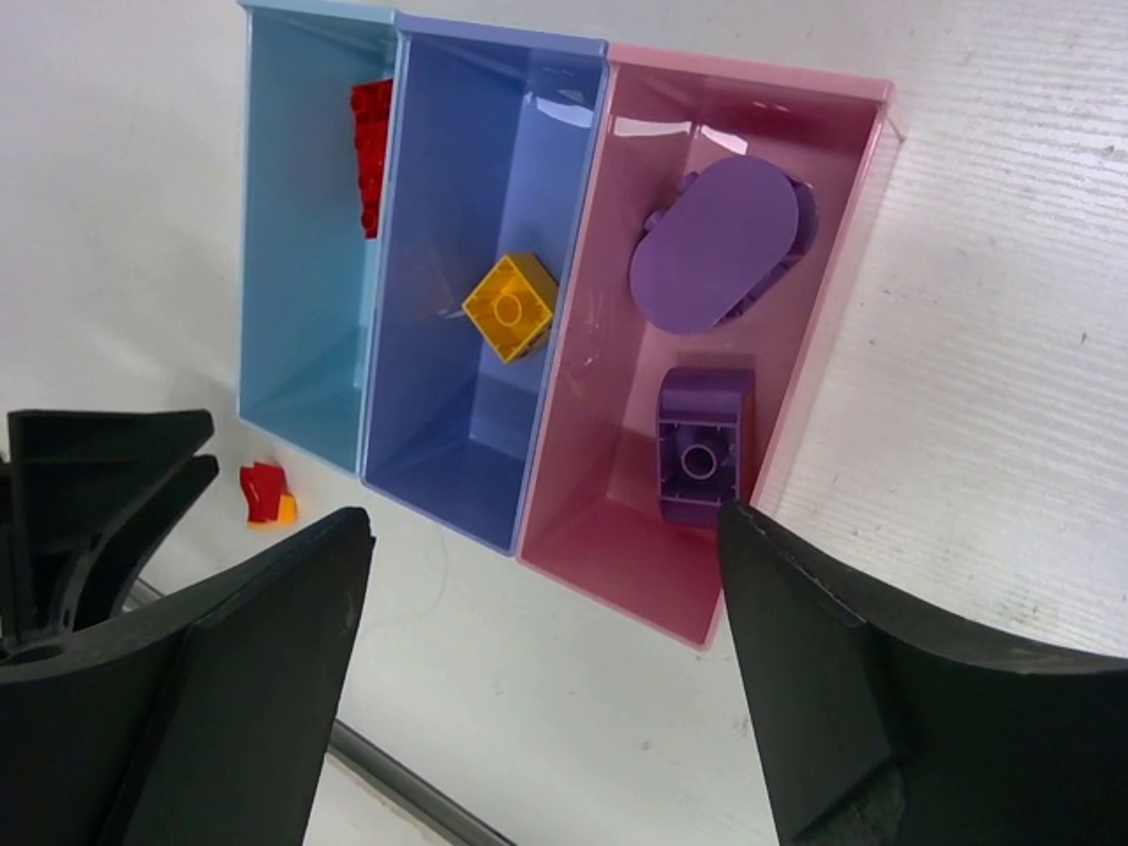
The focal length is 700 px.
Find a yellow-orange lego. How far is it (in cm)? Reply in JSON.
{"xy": [512, 307], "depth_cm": 27.9}
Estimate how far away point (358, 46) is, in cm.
28.0
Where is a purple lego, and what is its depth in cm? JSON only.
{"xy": [707, 422], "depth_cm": 24.7}
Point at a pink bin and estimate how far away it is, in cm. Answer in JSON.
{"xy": [682, 113], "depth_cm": 23.4}
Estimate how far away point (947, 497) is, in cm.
24.1
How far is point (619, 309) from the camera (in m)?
0.25
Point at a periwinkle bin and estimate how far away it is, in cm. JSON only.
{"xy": [499, 106], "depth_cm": 26.7}
